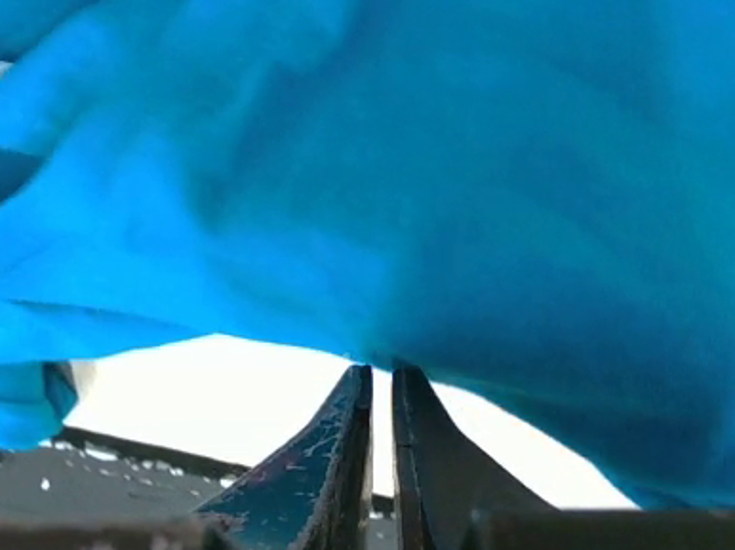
### Depth of the spot at pixel (625, 463) from the viewer?
170 mm

### Please report the distance between the lens and the spot at pixel (145, 214).
167 mm

### What's the z-distance of the spot at pixel (627, 23) from the camera?
155 mm

